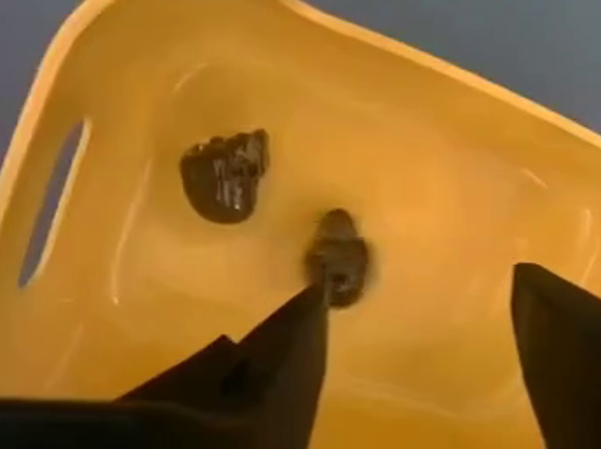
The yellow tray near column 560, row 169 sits 2.8 in from the gripper's fingertips.
